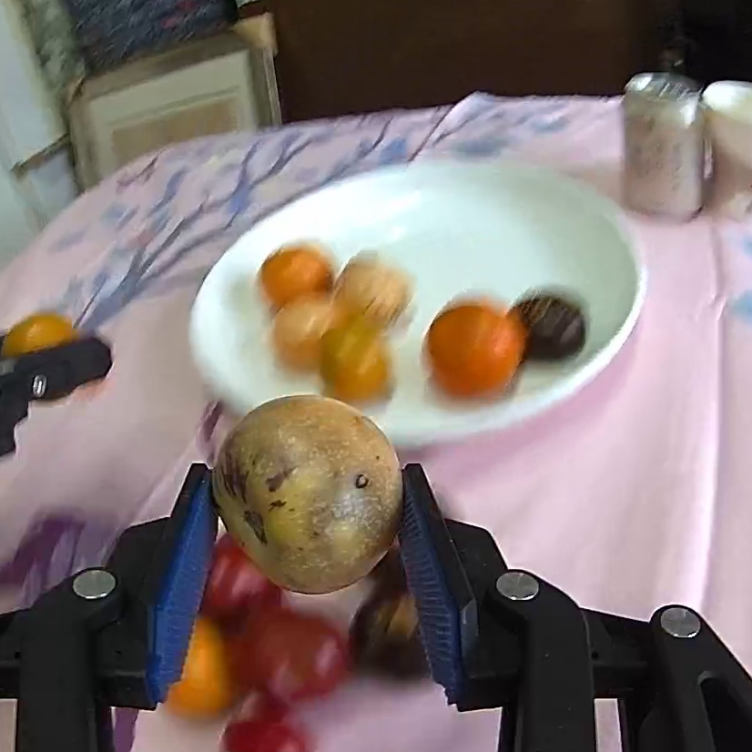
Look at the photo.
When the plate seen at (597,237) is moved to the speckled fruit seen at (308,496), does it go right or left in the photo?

Left.

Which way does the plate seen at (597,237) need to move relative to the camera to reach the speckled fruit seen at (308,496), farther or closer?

Closer.

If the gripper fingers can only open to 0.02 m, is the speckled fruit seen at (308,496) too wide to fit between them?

Yep.

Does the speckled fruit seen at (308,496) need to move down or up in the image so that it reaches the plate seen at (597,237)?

Up.

